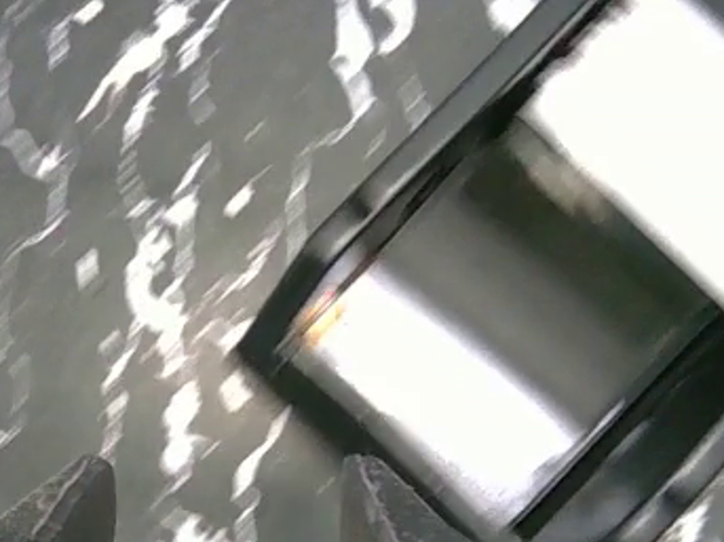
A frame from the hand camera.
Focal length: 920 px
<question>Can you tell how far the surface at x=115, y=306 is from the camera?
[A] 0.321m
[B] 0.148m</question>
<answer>A</answer>
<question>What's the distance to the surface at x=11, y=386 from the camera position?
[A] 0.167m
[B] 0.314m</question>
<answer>B</answer>
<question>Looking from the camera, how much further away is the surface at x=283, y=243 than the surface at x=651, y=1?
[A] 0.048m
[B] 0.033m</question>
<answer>A</answer>
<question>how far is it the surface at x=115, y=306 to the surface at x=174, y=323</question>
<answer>0.022m</answer>
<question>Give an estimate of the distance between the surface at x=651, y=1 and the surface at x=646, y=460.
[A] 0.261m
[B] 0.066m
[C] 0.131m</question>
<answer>C</answer>
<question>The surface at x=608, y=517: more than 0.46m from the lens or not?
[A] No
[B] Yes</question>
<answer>A</answer>
